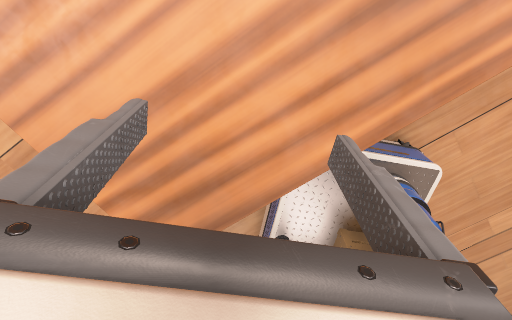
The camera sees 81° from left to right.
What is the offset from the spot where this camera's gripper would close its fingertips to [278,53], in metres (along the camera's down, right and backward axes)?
(-0.110, 0.036, -0.152)

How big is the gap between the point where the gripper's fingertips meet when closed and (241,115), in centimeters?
19.0

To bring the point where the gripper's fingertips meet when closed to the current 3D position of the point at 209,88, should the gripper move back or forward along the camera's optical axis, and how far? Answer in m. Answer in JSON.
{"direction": "forward", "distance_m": 0.169}

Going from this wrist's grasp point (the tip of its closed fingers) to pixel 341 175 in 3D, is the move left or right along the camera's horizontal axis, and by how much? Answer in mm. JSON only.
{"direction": "right", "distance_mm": 63}

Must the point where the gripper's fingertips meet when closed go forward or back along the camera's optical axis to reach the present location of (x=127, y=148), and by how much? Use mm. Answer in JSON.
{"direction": "back", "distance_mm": 39}

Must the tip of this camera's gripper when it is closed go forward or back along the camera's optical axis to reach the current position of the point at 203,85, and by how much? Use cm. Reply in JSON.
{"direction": "forward", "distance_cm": 16.7}

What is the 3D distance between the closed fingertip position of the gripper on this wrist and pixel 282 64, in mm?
191

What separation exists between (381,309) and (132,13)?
37.4 cm

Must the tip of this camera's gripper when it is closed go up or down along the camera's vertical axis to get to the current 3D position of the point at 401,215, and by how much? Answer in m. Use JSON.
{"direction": "down", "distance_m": 0.042}

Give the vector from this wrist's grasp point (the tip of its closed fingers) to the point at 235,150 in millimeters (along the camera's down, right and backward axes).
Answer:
(5, -19, -208)

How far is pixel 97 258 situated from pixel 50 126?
410mm

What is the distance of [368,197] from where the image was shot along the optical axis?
152 millimetres

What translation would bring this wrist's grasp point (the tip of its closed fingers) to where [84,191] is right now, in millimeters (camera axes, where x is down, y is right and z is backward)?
(31, -61, 86)

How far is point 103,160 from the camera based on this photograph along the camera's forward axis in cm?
13.6

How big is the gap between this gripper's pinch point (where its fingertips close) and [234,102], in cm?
18.7

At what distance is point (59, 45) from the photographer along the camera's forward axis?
34.9cm

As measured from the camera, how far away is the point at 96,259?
63 mm

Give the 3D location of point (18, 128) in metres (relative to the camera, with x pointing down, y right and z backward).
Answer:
(-0.041, -0.312, -0.393)

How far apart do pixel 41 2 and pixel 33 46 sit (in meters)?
0.05

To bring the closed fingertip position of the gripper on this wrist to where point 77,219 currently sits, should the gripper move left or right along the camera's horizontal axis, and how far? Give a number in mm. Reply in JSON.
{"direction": "left", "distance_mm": 34}
